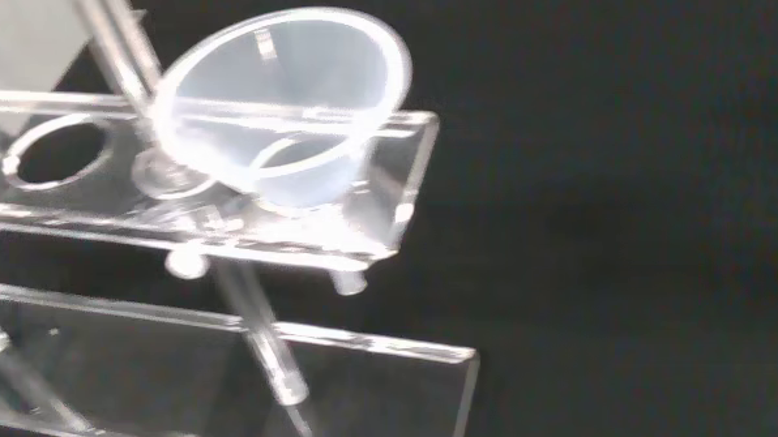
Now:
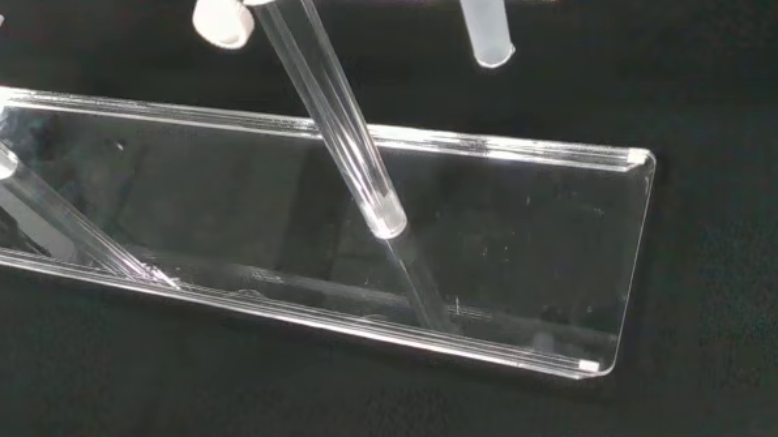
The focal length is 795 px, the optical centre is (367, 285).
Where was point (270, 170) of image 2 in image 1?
[206, 353]
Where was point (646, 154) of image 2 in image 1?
[473, 352]
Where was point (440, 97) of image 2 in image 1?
[334, 305]
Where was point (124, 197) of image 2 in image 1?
[90, 372]
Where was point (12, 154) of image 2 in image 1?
[3, 336]
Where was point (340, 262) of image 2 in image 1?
[254, 423]
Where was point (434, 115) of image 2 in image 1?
[329, 318]
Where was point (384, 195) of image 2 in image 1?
[289, 373]
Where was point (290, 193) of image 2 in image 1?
[220, 371]
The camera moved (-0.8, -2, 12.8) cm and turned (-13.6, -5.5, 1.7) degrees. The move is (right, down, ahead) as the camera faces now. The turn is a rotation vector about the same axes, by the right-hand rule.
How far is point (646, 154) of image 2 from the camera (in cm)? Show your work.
Match in image 1: (473, 352)
Lens distortion: small
With the camera's turn undone = (473, 352) rotated by (13.6, 5.5, -1.7) degrees = (553, 157)
Shift in x = 553 - 646 = -93 px
Pixels from centre = 553 - 367 = 186 px
Depth = (focal length · move right - pixels from centre · move ahead) / shift = (795 · (-0.8) - 186 · 12.8) / (-93) = (-636 - 2380.8) / (-93) = -3016.8 / (-93) = 32.4 cm
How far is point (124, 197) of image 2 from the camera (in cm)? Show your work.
Match in image 1: (90, 372)
Lens distortion: small
With the camera's turn undone = (90, 372) rotated by (13.6, 5.5, -1.7) degrees = (173, 189)
Shift in x = 173 - 124 = 49 px
Pixels from centre = 173 - 367 = -194 px
Depth = (focal length · move right - pixels from centre · move ahead) / shift = (795 · (-0.8) - (-194) · 12.8) / 49 = (-636 - (-2483.2)) / 49 = 1847.2 / 49 = 37.7 cm
